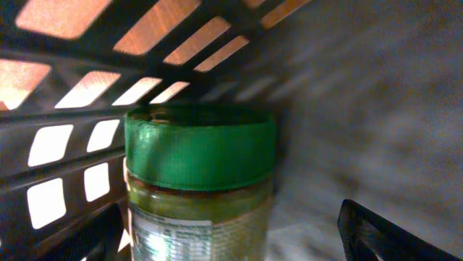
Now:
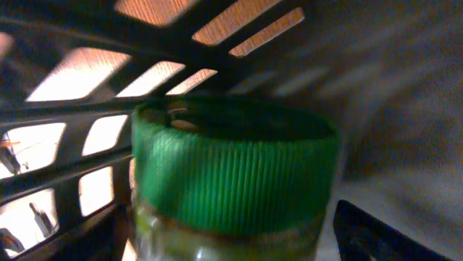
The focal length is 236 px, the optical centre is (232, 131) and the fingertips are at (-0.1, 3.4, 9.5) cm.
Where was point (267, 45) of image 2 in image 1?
[225, 62]
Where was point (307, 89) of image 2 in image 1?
[262, 94]
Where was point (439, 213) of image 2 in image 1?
[367, 184]
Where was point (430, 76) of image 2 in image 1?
[350, 78]
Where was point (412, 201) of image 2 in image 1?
[347, 176]
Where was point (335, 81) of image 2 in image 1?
[281, 86]
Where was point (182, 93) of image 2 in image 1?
[163, 102]
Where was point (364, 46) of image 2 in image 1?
[299, 59]
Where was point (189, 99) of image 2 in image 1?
[168, 106]
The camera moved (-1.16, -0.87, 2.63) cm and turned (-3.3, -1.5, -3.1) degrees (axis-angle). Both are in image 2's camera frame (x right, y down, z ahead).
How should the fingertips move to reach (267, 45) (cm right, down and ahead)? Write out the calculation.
Match in image 1: (225, 62)
Lens distortion: small
With the camera's turn undone = (225, 62) rotated by (3.3, 1.5, 3.1) degrees = (235, 47)
Disparity in x = 235 - 267 = -32 px
Pixels from centre = 235 - 232 = 3 px
Depth = (focal length × move right - pixels from centre × move ahead) / disparity = (236 × (-1.16) - 3 × 2.63) / (-32) = (-273.76 - 7.89) / (-32) = -281.65 / (-32) = 8.8 cm
Right of the camera = (x - centre x) × depth / focal length = (267 - 232) × 8.8 / 236 = 1.3 cm
Down from the camera = (y - centre y) × depth / focal length = (45 - 131) × 8.8 / 236 = -3.2 cm
Offset = (right, down, depth) - fingertips = (1.3, -3.2, 8.8) - (-0.1, 3.4, 9.5) = (1.4, -6.6, -0.7) cm
Between the fingers? no
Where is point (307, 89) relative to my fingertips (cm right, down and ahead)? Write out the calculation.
Match in image 1: (262, 94)
Lens distortion: small
With the camera's turn undone = (262, 94) rotated by (3.3, 1.5, 3.1) degrees = (271, 82)
Disparity in x = 271 - 307 = -36 px
Pixels from centre = 271 - 232 = 39 px
Depth = (focal length × move right - pixels from centre × move ahead) / disparity = (236 × (-1.16) - 39 × 2.63) / (-36) = (-273.76 - 102.57) / (-36) = -376.33 / (-36) = 10.5 cm
Right of the camera = (x - centre x) × depth / focal length = (307 - 232) × 10.5 / 236 = 3.3 cm
Down from the camera = (y - centre y) × depth / focal length = (89 - 131) × 10.5 / 236 = -1.9 cm
Offset = (right, down, depth) - fingertips = (3.3, -1.9, 10.5) - (-0.1, 3.4, 9.5) = (3.4, -5.3, 1.0) cm
Between the fingers? no
